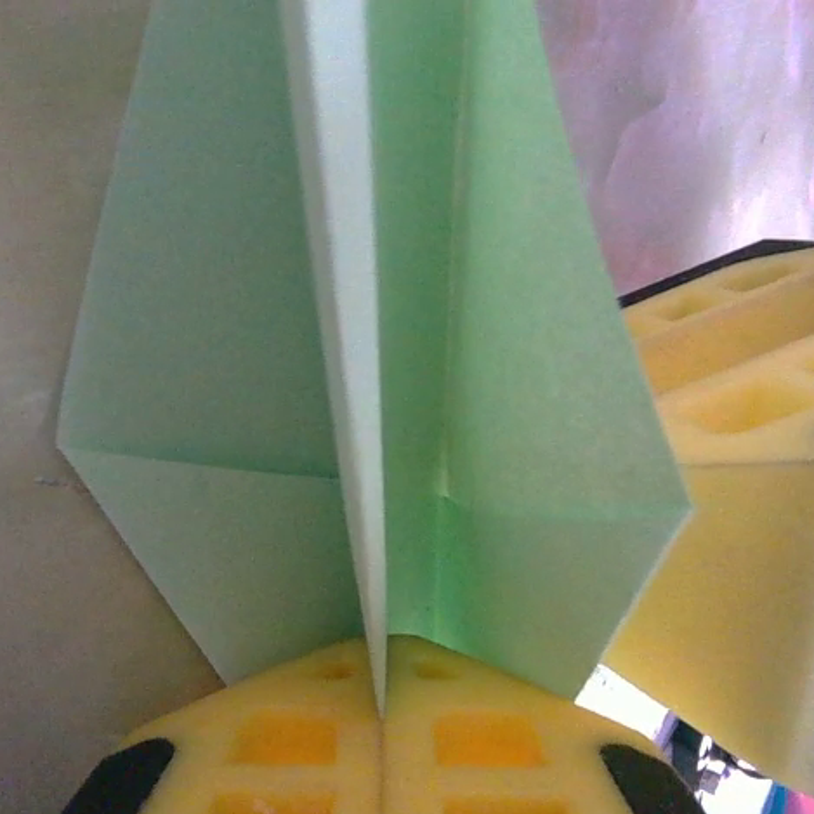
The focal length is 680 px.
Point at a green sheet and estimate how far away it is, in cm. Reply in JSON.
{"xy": [280, 339], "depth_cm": 6.8}
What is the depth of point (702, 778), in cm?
30.0
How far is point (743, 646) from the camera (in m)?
0.06
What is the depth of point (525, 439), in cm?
7.1
